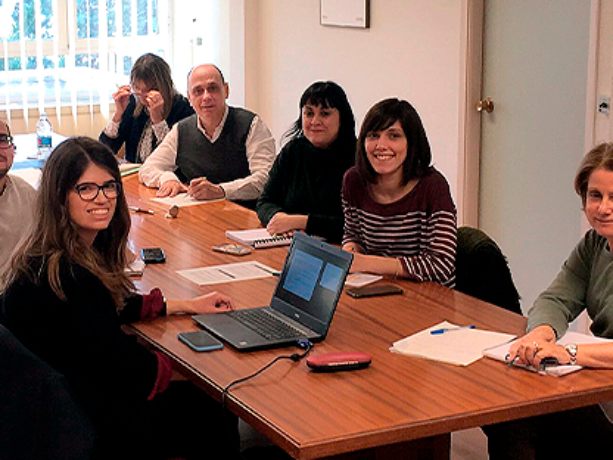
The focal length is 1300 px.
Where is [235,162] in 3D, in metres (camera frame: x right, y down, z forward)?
(-0.28, -0.26, 5.10)

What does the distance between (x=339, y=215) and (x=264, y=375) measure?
164cm

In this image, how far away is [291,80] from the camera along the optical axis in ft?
23.7

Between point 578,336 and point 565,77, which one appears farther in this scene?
point 565,77

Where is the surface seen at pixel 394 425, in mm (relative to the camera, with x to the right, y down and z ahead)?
(156, 351, 2362)

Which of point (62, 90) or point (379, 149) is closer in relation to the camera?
point (379, 149)

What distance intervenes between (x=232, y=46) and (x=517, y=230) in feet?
8.38

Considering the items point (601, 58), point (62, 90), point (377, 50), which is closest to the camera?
point (601, 58)

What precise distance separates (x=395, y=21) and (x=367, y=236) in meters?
2.71

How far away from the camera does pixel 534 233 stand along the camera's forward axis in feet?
18.5

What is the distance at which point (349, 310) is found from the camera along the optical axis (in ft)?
10.4

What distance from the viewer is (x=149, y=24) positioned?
7804mm

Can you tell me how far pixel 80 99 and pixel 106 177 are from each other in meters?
4.94

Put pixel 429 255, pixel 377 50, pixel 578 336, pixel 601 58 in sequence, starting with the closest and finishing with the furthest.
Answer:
pixel 578 336 < pixel 429 255 < pixel 601 58 < pixel 377 50

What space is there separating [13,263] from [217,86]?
2329 mm

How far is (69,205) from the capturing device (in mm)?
2856

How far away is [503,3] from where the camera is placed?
219 inches

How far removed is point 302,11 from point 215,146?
2096 millimetres

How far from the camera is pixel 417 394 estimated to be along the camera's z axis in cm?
253

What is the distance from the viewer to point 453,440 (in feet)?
13.7

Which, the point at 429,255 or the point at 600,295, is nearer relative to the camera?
the point at 600,295

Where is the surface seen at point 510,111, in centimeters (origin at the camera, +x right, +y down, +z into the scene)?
(87, -51, 564)

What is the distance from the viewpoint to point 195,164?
515cm
